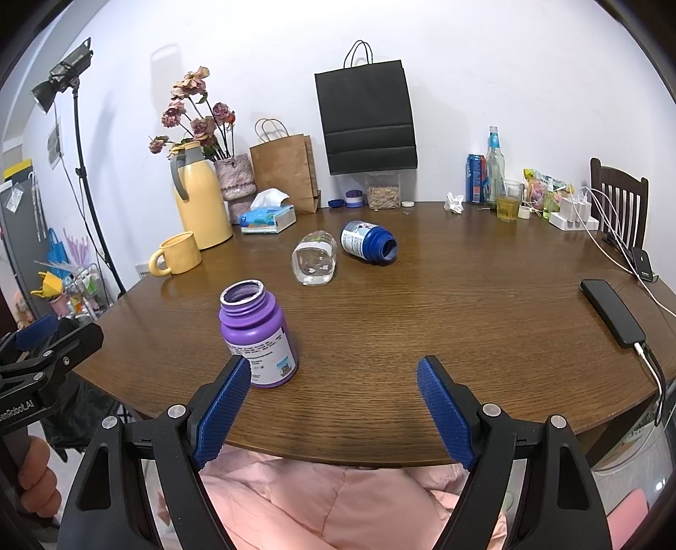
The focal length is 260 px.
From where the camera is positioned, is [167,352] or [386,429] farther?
[167,352]

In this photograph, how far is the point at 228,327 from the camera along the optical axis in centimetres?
21.4

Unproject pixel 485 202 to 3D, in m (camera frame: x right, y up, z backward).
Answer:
(0.484, 0.271, -0.706)

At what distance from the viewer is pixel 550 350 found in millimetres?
213

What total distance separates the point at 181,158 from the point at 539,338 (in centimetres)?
81.4

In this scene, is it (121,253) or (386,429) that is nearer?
(386,429)

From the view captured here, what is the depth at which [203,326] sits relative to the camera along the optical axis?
35.0 centimetres

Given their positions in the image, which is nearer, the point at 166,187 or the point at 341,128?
the point at 341,128

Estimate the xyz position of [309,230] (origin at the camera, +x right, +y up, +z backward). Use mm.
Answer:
(-66, 143, -653)

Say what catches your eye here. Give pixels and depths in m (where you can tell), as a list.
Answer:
- purple bottle (257,338): 0.211 m
- blue bottle (368,243): 0.413 m
- wooden table (464,321): 0.286 m
- clear glass cup (314,262)

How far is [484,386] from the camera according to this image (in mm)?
204

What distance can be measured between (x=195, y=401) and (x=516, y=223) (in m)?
0.737

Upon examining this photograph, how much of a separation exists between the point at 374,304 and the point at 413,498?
0.803 ft

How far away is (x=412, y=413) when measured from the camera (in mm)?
199

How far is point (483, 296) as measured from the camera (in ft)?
1.050

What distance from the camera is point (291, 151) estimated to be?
728 millimetres

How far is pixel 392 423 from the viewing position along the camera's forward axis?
195 mm

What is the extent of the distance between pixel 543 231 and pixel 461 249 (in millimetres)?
302
